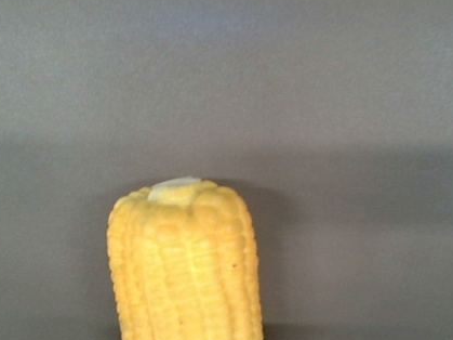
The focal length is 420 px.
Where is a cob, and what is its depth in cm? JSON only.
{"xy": [189, 300], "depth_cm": 12.5}
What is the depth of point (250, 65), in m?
0.15
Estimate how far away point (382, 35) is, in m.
0.15
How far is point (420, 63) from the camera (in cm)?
15.1
